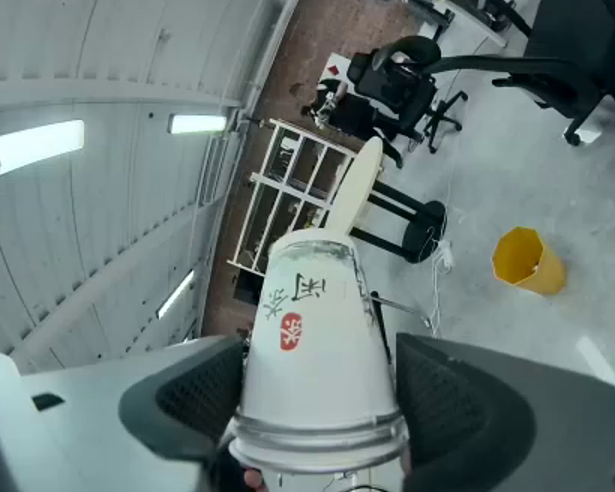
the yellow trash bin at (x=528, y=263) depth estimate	0.8 m
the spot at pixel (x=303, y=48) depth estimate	3.2 m
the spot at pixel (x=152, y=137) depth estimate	2.2 m
